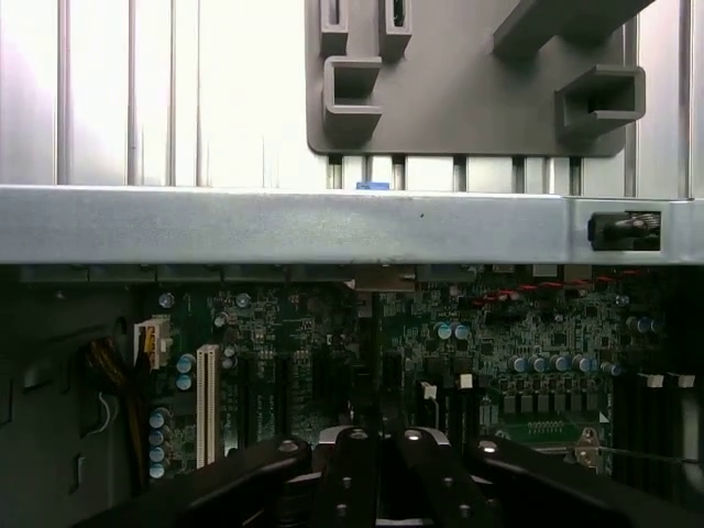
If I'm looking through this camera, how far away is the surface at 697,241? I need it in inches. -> 4.3in
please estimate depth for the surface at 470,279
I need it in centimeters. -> 14.7cm
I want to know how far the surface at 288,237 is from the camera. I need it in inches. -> 3.9in
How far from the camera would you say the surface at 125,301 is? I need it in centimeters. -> 22.9cm
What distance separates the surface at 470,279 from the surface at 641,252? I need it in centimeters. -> 5.1cm
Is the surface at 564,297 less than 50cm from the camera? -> yes
